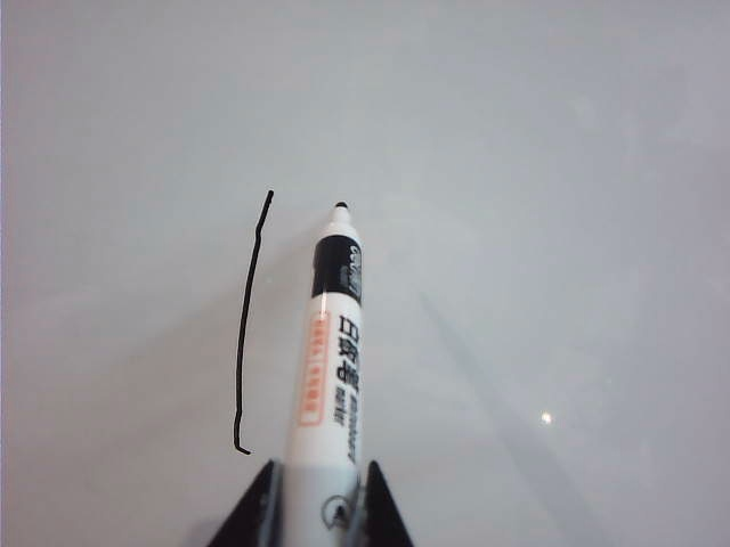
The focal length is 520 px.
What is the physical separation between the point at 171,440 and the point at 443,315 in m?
0.162

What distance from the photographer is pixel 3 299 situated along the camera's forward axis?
0.281 meters

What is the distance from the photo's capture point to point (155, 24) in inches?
8.33

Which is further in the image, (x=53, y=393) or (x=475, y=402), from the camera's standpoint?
(x=53, y=393)

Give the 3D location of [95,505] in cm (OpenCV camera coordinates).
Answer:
(-16.0, 13.6, 30.2)

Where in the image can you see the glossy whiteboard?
[549,228]

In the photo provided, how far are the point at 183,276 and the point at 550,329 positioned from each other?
161 millimetres

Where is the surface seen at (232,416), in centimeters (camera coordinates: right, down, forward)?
(-6.8, 7.0, 25.3)

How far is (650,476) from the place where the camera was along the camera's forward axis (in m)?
0.197

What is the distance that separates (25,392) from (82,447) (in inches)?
1.79

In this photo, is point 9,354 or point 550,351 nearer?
point 550,351

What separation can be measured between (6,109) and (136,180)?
78 millimetres

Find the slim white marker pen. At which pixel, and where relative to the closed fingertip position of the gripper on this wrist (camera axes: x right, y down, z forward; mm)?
(330, 366), offset (0, -17, 16)

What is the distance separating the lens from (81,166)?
241 millimetres

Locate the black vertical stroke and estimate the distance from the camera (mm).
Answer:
[240,351], 240 mm

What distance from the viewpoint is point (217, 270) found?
0.764 ft

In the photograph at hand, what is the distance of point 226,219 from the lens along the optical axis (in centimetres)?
22.4

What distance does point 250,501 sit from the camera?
0.083 metres

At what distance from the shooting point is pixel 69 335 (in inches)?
10.73
